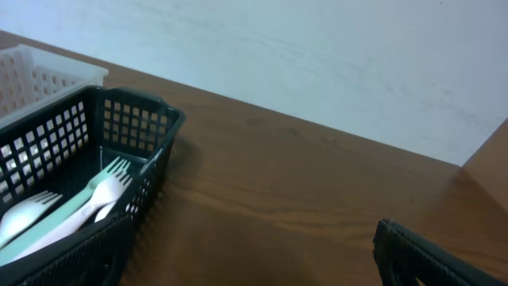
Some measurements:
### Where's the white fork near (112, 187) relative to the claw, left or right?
Left.

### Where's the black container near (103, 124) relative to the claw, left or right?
Left.

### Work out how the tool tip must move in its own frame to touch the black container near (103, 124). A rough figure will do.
Left: 19 centimetres; down: 5 centimetres; forward: 24 centimetres.

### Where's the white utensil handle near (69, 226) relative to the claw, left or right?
Left.

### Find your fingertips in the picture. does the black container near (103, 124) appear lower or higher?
Higher.

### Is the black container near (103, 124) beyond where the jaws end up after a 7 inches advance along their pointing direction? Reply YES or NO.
YES.

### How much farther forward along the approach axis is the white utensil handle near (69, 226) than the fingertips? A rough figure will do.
Approximately 11 centimetres.

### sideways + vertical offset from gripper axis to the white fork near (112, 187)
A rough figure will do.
Left: 15 centimetres; down: 9 centimetres.

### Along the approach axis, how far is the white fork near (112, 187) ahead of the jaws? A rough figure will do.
Approximately 16 centimetres.

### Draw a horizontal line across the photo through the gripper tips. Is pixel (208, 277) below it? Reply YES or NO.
YES.

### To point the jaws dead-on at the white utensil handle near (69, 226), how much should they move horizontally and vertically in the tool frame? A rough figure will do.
Left: 17 centimetres; down: 10 centimetres.

